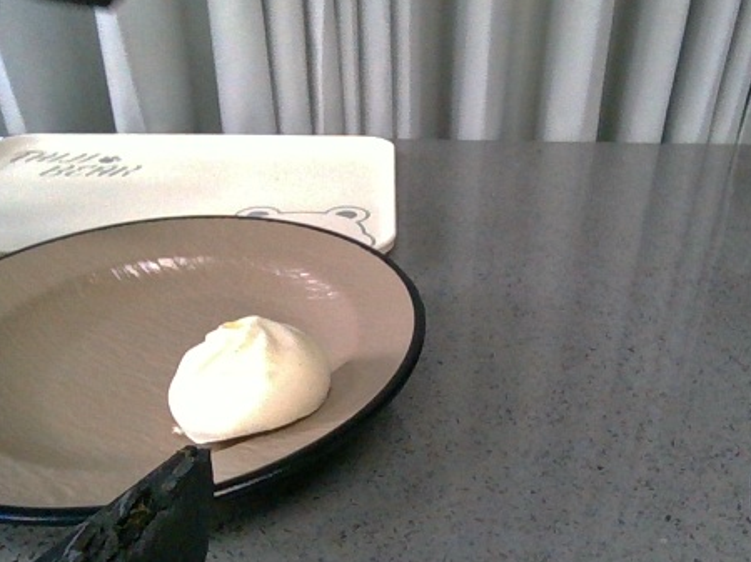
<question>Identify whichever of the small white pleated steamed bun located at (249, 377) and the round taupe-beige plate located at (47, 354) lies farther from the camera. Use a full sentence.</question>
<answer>Of the pair the small white pleated steamed bun located at (249, 377) and the round taupe-beige plate located at (47, 354), the one farther out is the round taupe-beige plate.</answer>
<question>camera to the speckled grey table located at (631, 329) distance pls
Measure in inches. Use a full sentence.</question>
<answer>From the viewpoint of this photo, the speckled grey table located at (631, 329) is 15.1 inches away.</answer>
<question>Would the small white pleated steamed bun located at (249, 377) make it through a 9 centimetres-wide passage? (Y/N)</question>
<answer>Y</answer>
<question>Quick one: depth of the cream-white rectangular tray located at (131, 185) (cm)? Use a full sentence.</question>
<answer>The cream-white rectangular tray located at (131, 185) lies at roughly 56.6 centimetres from the camera.</answer>
